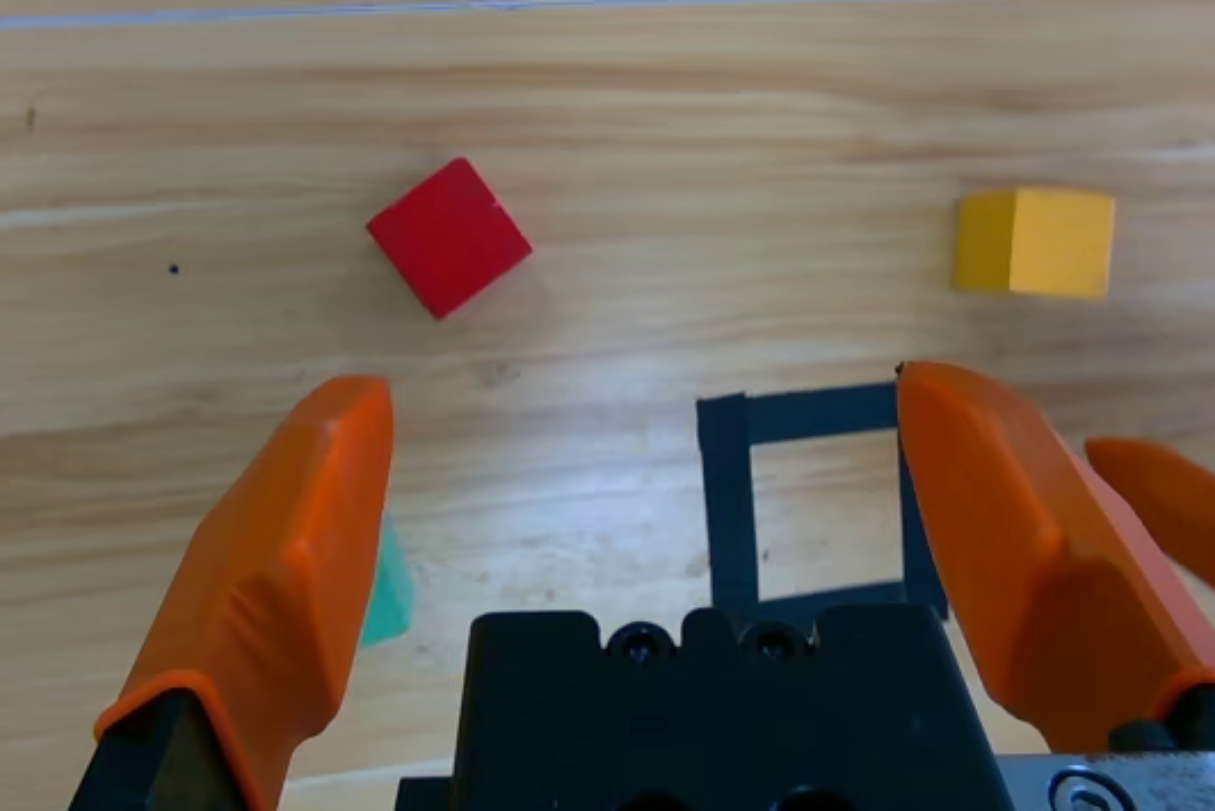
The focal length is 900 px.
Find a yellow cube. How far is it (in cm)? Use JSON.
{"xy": [1035, 241], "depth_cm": 32.6}
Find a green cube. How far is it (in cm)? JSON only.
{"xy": [391, 585], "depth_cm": 30.3}
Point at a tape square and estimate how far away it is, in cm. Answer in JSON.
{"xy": [725, 506], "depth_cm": 35.6}
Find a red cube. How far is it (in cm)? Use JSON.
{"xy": [453, 236], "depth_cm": 29.6}
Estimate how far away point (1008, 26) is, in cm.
36.1
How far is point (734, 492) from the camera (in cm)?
35.6
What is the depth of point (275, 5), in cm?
32.2
